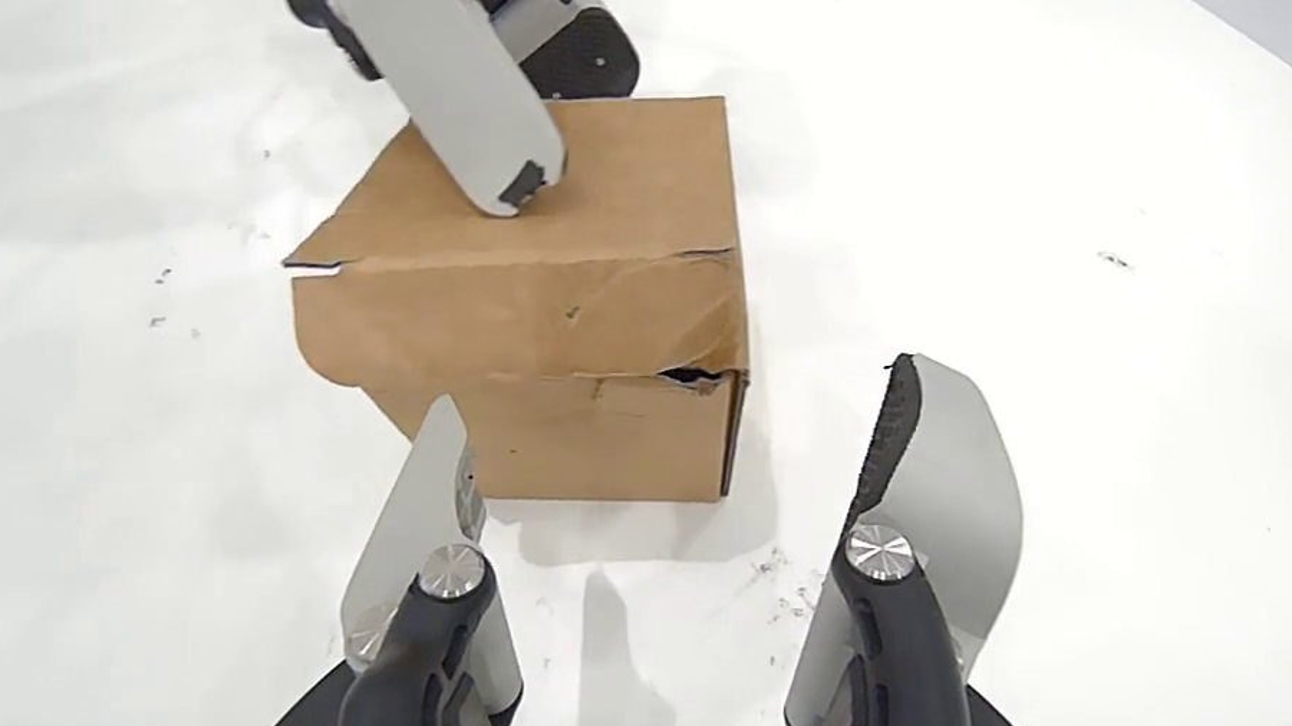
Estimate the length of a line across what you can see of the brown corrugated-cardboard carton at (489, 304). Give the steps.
Physical size ~ 8.6 cm
Opposite edges: (295, 311), (744, 297)
Apparent size = sqrt((744 - 295)**2 + (311 - 297)**2) = 449 px
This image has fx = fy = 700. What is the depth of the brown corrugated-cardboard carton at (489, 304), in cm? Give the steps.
Depth = focal length * physical size / apparent size = 700 * 8.6 / 449 = 13.4 cm
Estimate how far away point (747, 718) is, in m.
0.18
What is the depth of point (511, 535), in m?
0.21
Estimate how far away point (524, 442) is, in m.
0.17
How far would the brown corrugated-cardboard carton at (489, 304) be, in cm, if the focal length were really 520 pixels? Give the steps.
Depth = focal length * physical size / apparent size = 520 * 8.6 / 449 = 10.0 cm
